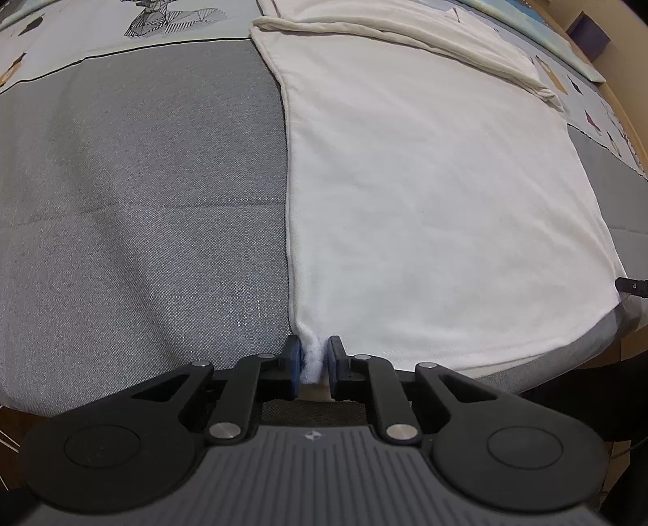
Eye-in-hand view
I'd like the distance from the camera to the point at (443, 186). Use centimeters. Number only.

21.7

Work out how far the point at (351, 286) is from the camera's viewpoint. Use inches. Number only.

7.1

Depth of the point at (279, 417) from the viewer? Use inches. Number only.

5.8

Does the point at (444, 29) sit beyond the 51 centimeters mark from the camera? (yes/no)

no

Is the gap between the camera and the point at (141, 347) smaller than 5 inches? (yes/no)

no

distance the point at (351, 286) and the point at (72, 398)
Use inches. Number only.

7.6

